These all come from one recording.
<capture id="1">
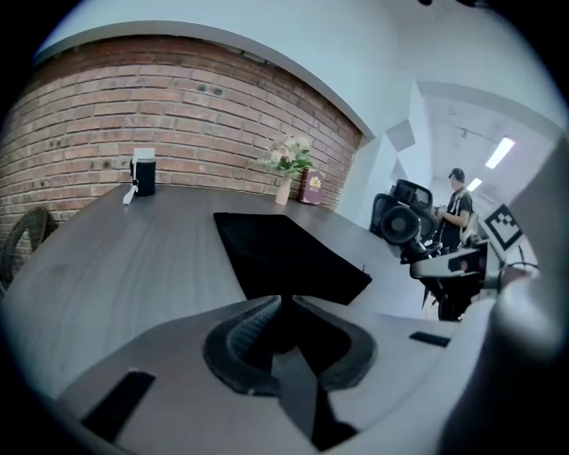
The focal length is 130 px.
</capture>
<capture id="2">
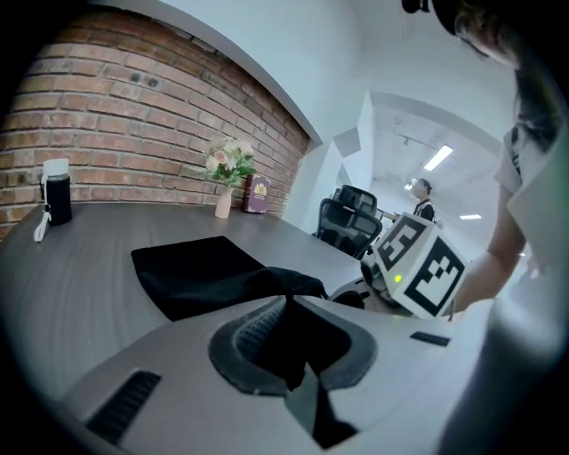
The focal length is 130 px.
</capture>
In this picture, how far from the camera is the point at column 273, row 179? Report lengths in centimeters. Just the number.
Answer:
91.4
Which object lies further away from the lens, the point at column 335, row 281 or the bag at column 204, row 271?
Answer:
point at column 335, row 281
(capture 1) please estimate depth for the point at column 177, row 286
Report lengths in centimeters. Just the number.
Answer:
14.0
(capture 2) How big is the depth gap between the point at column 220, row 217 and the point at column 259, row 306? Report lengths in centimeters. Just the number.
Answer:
44.5
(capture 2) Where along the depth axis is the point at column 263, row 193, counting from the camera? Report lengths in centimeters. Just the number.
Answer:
79.8
